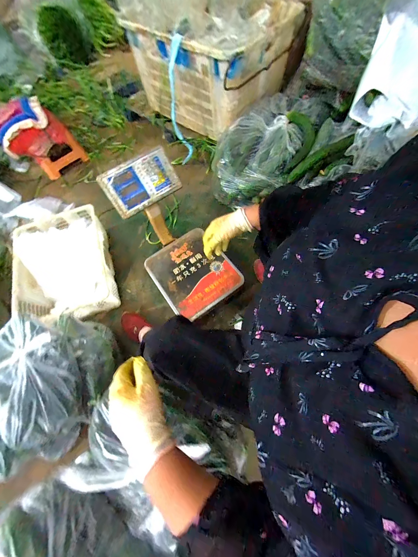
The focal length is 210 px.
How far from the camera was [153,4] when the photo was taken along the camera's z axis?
3.193 feet

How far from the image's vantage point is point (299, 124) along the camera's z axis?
81.3cm

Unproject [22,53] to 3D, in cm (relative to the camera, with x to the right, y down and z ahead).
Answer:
(-145.2, -175.7, 166.2)

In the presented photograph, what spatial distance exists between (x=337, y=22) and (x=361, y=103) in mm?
312

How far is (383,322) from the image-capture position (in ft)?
0.545

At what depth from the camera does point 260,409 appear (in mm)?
229

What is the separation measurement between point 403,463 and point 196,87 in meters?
1.253

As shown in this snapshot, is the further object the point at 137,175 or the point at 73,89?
the point at 73,89

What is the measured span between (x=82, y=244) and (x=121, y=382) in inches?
35.16

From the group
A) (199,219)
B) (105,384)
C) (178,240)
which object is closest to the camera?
(105,384)

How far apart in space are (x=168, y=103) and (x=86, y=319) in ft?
3.745

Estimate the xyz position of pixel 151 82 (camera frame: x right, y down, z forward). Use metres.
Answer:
(-0.286, -0.977, 1.061)

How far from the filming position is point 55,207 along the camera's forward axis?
1138 millimetres

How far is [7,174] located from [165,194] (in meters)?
1.221

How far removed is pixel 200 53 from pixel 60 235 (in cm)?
93.3

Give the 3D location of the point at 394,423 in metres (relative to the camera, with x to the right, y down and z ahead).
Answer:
(0.129, 0.101, 0.149)

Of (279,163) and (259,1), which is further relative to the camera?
(259,1)

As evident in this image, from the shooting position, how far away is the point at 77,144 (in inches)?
50.46

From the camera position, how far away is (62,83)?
5.948 ft

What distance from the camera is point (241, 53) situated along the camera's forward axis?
2.382 feet

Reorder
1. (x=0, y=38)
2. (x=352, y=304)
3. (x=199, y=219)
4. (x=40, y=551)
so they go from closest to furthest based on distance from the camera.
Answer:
(x=352, y=304) → (x=40, y=551) → (x=199, y=219) → (x=0, y=38)

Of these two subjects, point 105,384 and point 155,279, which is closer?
point 105,384

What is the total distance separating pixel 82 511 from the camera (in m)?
0.396
